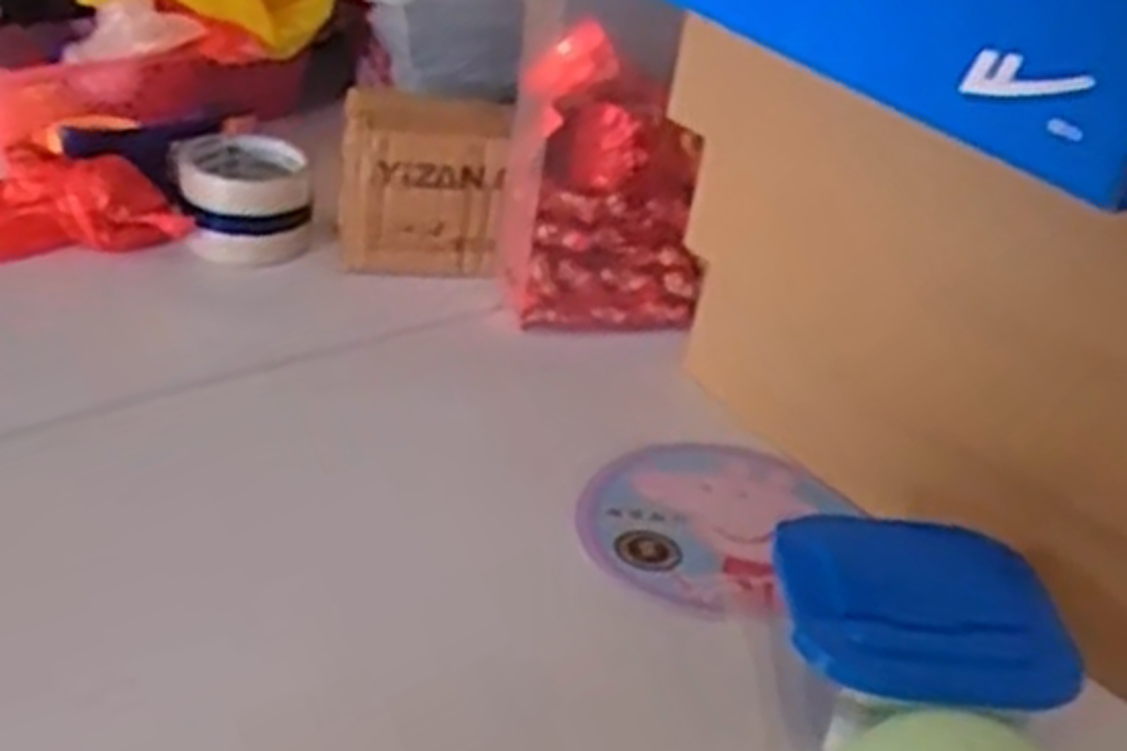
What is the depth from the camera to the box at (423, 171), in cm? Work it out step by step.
Opposite edges: (423, 95), (423, 276)
Real span across the line of sight: about 12.1 cm
Span in pixels = 276 - 95 = 181 px
Focal length: about 1420 px
Distance = focal length * real span / span in pixels = 1420 * 12.1 / 181 = 94.9 cm
